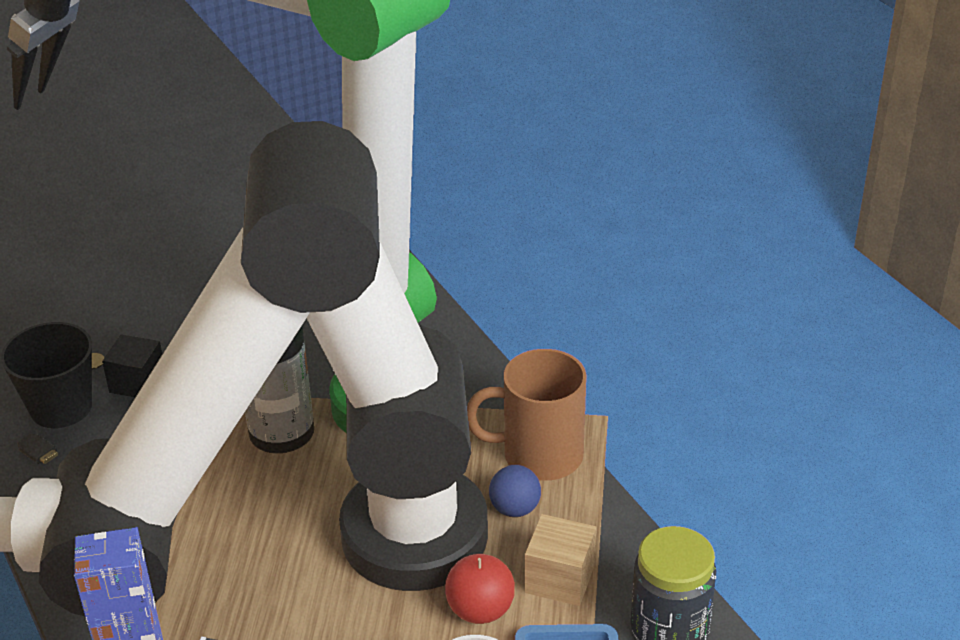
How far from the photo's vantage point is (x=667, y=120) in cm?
333.7

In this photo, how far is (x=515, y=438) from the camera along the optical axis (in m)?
1.459

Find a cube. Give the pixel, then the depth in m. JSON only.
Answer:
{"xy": [130, 364], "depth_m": 1.554}

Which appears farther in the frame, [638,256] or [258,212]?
[638,256]

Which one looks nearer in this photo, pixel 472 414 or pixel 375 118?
pixel 375 118

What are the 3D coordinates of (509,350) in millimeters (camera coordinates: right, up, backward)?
(53, -54, -2754)

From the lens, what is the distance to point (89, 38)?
2.165m

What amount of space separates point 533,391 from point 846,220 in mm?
1699

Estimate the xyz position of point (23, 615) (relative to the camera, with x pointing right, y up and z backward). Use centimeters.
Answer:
(-68.2, -44.1, -230.3)

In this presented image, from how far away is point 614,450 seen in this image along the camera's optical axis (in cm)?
255.2

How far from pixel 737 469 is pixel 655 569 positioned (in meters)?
1.282

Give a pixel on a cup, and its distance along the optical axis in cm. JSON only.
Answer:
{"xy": [49, 359], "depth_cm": 157.2}

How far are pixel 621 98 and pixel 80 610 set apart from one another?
7.704 feet

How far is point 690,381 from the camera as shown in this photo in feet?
8.798

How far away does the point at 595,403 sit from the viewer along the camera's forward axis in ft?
8.668

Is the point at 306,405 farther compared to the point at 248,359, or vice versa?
the point at 306,405

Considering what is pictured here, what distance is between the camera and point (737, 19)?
3.679 metres

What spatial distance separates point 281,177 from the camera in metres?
1.144

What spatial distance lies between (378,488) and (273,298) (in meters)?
0.220
